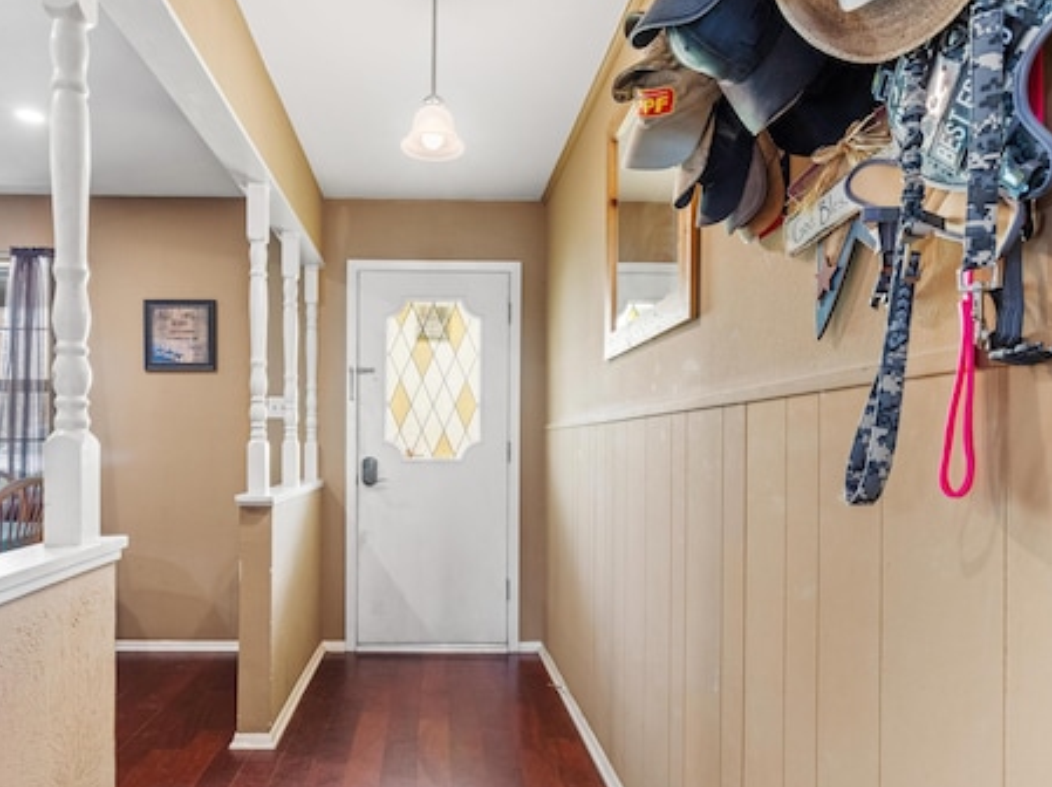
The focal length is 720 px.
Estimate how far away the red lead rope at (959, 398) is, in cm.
73.4
